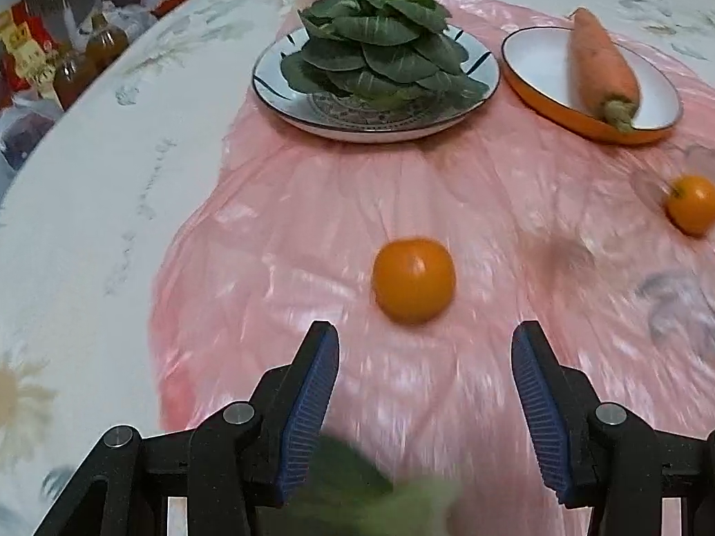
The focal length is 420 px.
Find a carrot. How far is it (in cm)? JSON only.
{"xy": [605, 85], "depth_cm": 27.7}
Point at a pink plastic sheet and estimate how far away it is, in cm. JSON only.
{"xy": [701, 334], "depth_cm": 19.4}
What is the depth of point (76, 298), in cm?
18.3
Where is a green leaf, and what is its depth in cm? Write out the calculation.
Location: (398, 63)
Edge pixels: (365, 63), (436, 65)
Size in the image = √((436 - 365)² + (65 - 63)²) = 71 px
Real size ≈ 4.4 cm
Depth = focal length · real size / size in the image = 420 · 4.4 / 71 = 26.0 cm
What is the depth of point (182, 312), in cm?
17.1
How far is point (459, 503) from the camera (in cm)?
13.9
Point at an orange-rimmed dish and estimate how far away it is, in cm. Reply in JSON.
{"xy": [536, 54], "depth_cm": 35.5}
